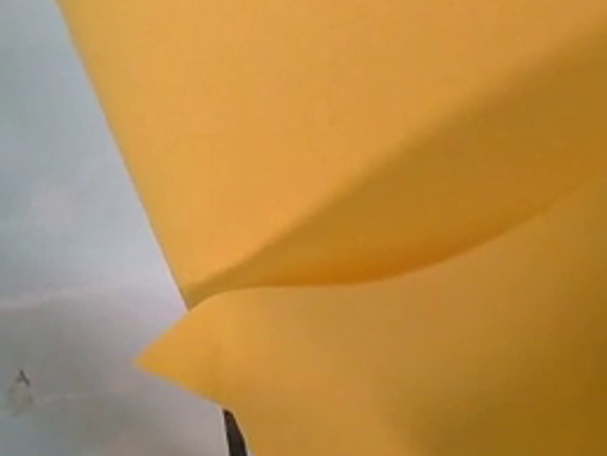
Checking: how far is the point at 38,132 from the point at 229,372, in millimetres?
51 millimetres

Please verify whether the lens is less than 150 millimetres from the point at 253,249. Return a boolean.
true

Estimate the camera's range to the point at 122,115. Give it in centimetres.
12.0 centimetres

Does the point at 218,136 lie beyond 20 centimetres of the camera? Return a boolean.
false

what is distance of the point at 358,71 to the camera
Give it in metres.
0.087 metres

